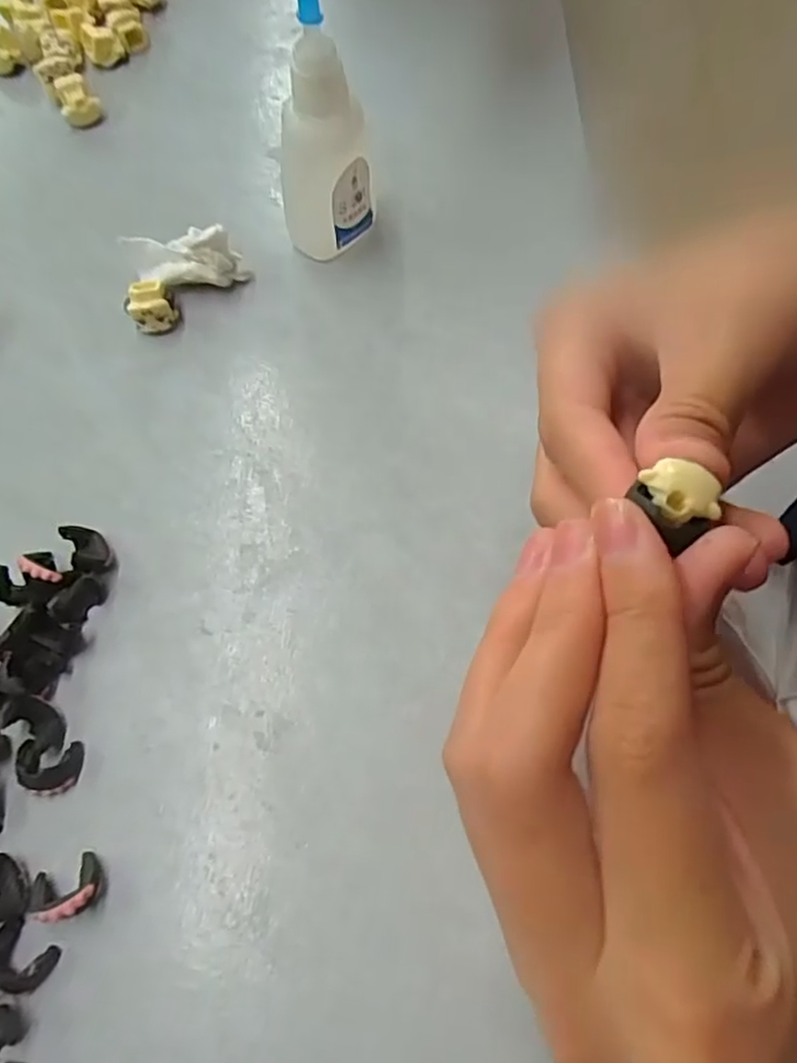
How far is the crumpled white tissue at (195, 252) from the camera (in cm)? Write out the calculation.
Edge pixels: (121, 238), (252, 276)
Real size ≈ 4.8 cm
Size in the image = √((252 − 121)² + (276 − 238)²) = 136 px
Focal length ≈ 690 px
Distance = focal length × real size / size in the image = 690 × 4.8 / 136 = 24.4 cm
